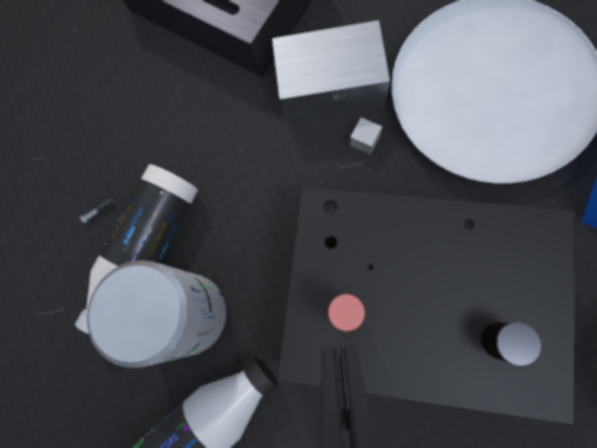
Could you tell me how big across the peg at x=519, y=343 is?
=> 26 mm
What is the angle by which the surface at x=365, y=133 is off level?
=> 0°
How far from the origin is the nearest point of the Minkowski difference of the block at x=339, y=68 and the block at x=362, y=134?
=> 17 mm
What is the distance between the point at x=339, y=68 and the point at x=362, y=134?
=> 63 mm
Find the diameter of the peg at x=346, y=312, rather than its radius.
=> 21 mm
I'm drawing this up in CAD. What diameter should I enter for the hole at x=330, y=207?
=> 11 mm
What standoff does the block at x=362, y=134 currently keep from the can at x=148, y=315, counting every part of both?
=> 187 mm
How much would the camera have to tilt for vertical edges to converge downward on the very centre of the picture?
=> 13°
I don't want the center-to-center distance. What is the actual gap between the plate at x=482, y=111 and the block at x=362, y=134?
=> 18 mm
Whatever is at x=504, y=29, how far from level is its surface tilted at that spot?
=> 3°
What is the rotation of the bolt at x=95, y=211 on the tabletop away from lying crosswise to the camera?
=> 34°
